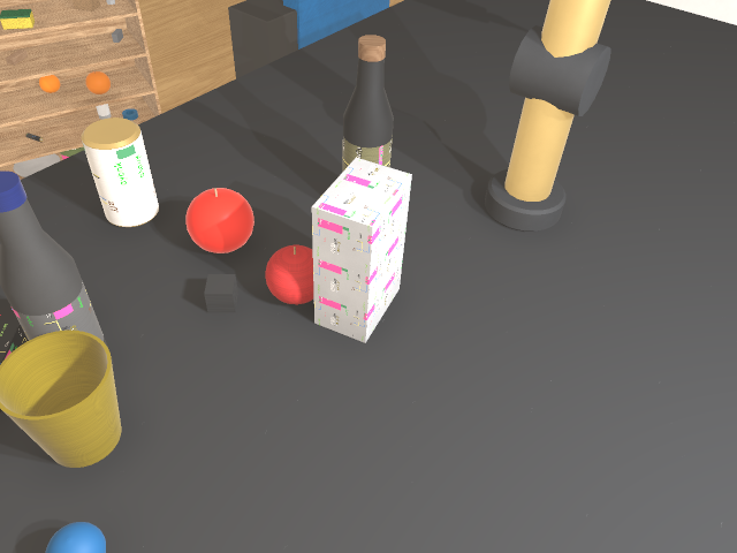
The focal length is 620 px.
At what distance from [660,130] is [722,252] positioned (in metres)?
0.30

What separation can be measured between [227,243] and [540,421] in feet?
1.30

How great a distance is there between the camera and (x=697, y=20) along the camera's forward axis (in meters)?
1.37

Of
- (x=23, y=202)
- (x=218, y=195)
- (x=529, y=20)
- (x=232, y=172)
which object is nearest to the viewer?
(x=23, y=202)

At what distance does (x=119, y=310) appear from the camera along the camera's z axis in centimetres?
69.0

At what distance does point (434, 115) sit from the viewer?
102.4 cm

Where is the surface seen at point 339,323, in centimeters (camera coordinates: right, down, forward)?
(-3.1, 5.0, 66.9)

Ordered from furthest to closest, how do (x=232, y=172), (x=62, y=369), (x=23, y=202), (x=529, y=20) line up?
(x=529, y=20) → (x=232, y=172) → (x=62, y=369) → (x=23, y=202)

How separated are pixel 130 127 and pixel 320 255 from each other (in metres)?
0.30

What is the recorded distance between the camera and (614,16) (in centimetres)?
136.3

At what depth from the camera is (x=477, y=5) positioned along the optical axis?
1376mm

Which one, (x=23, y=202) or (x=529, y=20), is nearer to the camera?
(x=23, y=202)

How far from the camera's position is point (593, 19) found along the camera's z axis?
65.0 centimetres

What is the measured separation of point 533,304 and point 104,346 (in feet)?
1.51

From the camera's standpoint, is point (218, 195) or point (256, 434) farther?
point (218, 195)

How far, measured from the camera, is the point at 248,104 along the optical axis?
102.4cm

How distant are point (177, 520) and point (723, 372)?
1.855 ft

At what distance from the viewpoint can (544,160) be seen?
30.10 inches

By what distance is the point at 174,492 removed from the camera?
1.779 feet

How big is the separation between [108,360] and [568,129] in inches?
22.28

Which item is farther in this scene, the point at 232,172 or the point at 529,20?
the point at 529,20

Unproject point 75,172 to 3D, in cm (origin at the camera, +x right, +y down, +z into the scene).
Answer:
(-40.8, -14.5, 87.0)

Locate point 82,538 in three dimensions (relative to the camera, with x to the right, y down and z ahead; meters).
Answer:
(-0.216, 0.198, 0.471)
